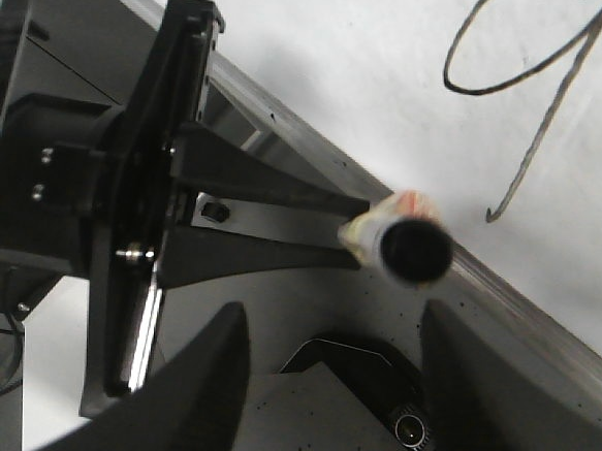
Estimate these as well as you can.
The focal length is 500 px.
The distance separating the whiteboard near x=347, y=41 from the fingertips is 17.6 cm.
